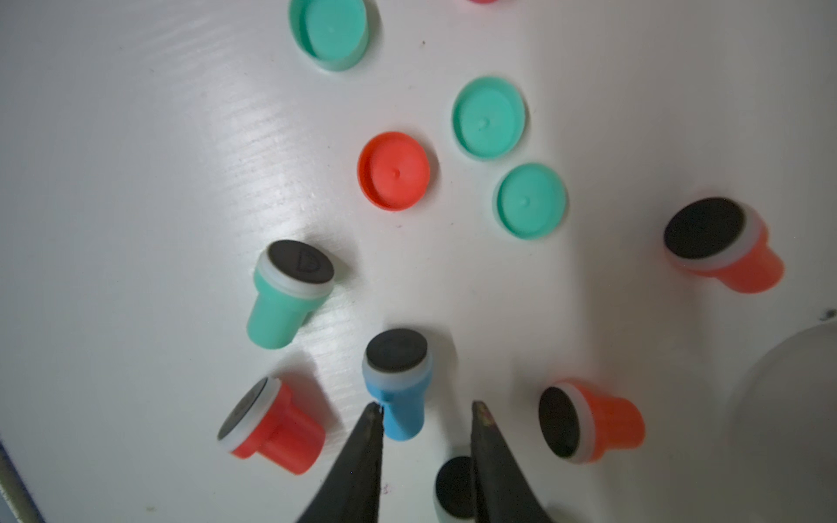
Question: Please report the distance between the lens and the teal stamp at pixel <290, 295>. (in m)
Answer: 0.10 meters

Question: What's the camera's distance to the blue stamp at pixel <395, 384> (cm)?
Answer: 10 centimeters

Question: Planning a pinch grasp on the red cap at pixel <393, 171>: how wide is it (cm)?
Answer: 3 centimeters

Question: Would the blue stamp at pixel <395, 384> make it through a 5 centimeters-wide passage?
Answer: yes

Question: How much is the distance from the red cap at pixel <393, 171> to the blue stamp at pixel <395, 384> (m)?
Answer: 0.07 meters

